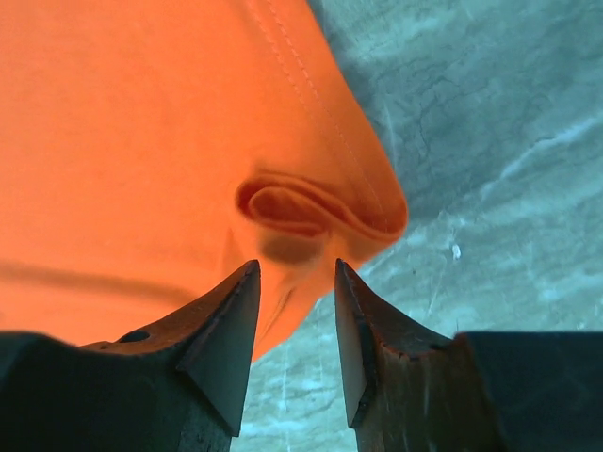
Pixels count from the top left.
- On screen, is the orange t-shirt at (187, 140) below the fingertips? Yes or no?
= no
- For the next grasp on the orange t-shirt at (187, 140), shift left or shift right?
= left
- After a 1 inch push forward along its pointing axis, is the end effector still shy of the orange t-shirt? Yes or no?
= yes
